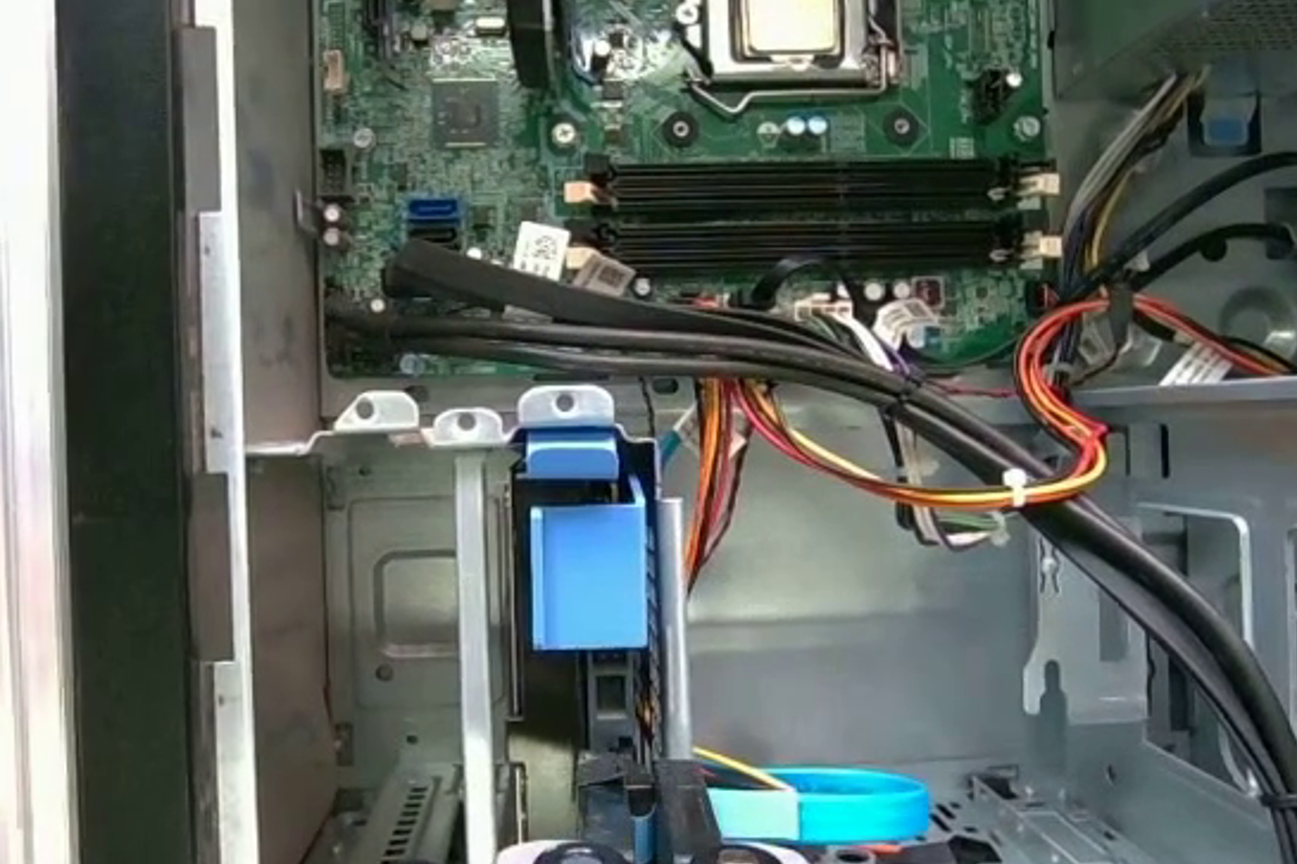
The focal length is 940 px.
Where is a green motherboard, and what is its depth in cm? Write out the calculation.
Position in the image: (424, 108)
Edges: (321, 73), (1041, 49)
Size in the image = sqrt((1041 - 321)**2 + (73 - 49)**2) = 720 px
Physical size ~ 24.3 cm
Depth = focal length * physical size / size in the image = 940 * 24.3 / 720 = 31.7 cm
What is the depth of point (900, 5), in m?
0.317
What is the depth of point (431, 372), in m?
0.311
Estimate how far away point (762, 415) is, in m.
0.256
